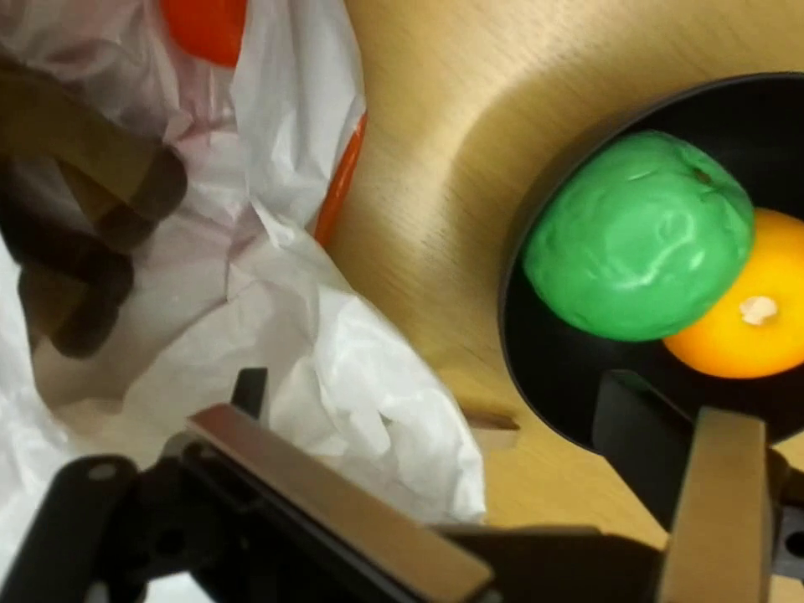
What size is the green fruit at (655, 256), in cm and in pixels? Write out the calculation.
True size: about 6.8 cm
Edge pixels: (571, 177), (710, 307)
Apparent size = sqrt((710 - 571)^2 + (307 - 177)^2) = 190 px
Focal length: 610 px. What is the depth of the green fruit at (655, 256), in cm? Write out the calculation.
Depth = focal length * true size / apparent size = 610 * 6.8 / 190 = 21.8 cm
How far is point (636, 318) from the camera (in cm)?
22.6
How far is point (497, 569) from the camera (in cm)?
8.5
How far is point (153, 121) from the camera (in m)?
0.280
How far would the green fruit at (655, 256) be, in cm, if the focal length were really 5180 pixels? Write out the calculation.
Depth = focal length * true size / apparent size = 5180 * 6.8 / 190 = 185.4 cm
